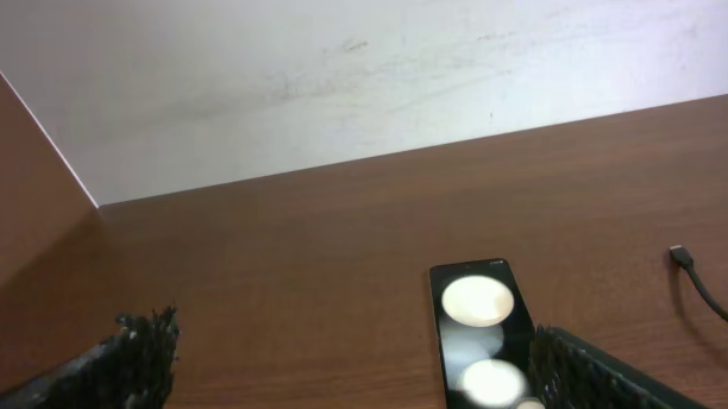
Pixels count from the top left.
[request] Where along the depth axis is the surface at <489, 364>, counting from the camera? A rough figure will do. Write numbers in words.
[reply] Two hundred seventy millimetres.
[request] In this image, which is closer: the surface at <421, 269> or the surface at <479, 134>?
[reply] The surface at <421, 269>.
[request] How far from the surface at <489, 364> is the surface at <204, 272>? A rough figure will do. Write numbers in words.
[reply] Three hundred twenty-seven millimetres.
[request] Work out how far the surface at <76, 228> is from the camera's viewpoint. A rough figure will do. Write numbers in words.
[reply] Six hundred thirty-four millimetres.
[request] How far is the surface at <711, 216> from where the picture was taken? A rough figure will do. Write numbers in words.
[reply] Three hundred fifty millimetres.
